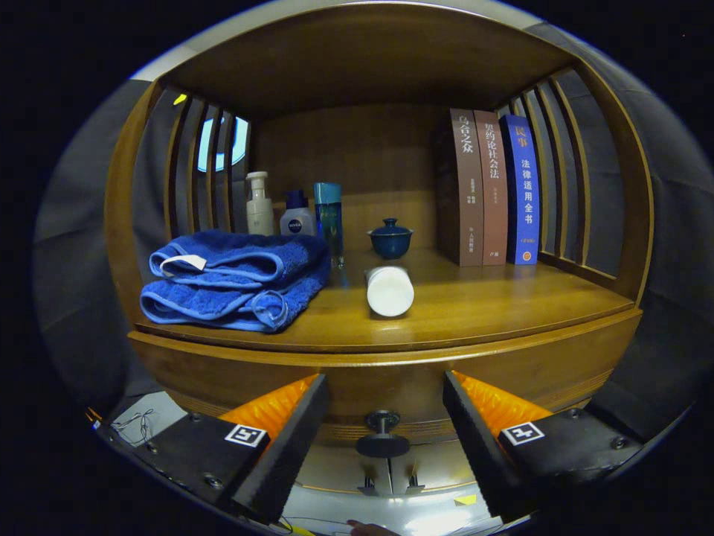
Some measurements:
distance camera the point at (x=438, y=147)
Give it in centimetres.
~35.6 centimetres
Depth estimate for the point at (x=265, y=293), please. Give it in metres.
~0.183 metres
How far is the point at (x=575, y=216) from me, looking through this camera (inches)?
~8.9 inches
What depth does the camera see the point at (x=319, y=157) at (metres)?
~0.448 metres
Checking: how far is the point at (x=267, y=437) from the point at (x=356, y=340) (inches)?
~3.9 inches
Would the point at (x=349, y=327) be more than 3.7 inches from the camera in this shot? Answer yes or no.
yes
